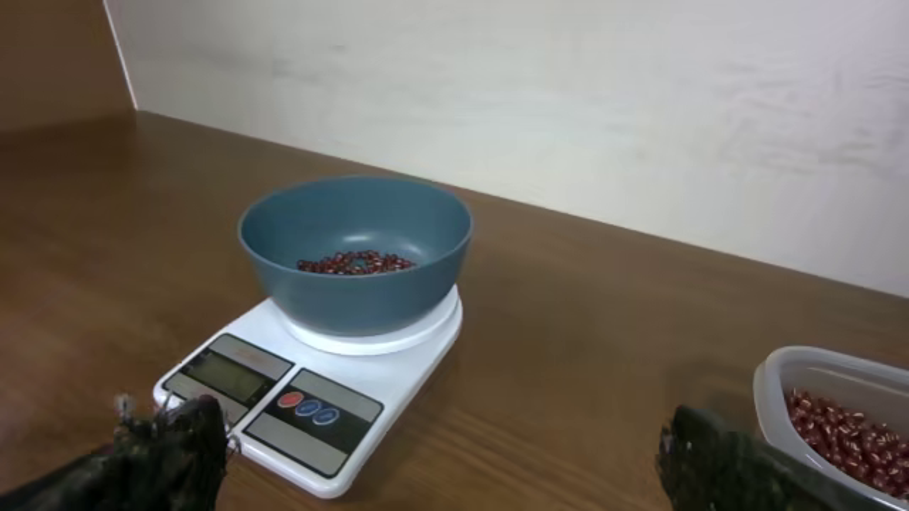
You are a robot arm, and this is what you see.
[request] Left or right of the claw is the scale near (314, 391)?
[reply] left
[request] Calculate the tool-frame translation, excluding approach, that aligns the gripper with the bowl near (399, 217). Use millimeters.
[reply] 48 to the left, 70 down
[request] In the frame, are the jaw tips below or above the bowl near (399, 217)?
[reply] below
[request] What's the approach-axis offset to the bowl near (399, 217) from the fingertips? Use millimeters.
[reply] 318
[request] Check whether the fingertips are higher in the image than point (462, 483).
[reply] yes
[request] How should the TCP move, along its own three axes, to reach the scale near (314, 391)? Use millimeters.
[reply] 90 to the left, 134 down, 163 forward
